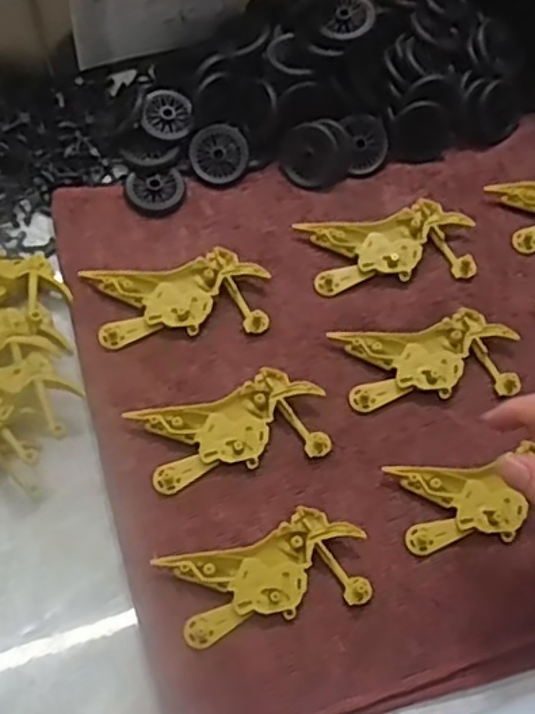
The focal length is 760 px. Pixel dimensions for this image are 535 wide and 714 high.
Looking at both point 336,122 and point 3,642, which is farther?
point 336,122

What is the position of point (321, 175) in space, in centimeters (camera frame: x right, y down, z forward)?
(3.5, -11.4, 49.7)

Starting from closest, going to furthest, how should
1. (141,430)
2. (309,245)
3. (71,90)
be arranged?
(141,430)
(309,245)
(71,90)

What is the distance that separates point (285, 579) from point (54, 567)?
0.12 metres

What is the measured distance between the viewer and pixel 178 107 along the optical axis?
0.51 m

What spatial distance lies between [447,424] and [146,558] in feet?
0.61

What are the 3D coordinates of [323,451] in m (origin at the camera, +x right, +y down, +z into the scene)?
(0.031, 0.053, 0.419)

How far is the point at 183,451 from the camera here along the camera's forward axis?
0.41 meters

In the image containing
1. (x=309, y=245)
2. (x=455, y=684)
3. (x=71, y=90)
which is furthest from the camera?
(x=71, y=90)

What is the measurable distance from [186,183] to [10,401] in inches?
7.24

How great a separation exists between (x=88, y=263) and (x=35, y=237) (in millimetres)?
43

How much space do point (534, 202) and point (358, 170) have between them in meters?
0.11

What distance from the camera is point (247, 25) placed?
20.21 inches

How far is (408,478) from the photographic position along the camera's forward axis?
0.41 meters

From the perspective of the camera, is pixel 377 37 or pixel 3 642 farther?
pixel 377 37

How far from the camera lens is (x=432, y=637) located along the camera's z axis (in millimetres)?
382

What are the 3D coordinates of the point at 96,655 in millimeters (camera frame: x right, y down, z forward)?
(-87, 152, 376)

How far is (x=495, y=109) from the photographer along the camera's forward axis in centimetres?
51.4

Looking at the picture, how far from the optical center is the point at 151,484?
407mm

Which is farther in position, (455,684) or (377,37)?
(377,37)

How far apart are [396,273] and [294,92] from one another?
0.13 metres

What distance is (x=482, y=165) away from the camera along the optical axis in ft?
1.68

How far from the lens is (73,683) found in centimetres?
37.0
